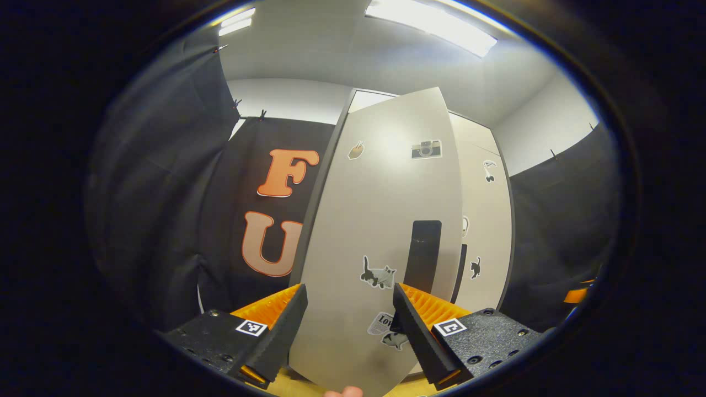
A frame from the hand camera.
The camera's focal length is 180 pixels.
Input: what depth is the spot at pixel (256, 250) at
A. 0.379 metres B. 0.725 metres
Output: B
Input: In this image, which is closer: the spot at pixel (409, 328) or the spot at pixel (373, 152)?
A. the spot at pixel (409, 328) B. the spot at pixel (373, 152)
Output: A
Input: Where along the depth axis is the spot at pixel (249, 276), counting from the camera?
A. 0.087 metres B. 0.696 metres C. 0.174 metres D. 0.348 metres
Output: B
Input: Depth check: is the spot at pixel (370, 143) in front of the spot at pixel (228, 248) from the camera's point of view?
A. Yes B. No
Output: A
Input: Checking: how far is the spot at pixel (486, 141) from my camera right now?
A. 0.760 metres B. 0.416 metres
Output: B
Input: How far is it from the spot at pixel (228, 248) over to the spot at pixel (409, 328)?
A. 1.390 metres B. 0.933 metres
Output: B
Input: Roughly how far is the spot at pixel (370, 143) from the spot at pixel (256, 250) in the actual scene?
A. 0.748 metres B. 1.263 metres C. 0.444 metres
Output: A
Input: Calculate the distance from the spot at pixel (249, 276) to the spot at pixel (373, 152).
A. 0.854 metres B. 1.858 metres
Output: A
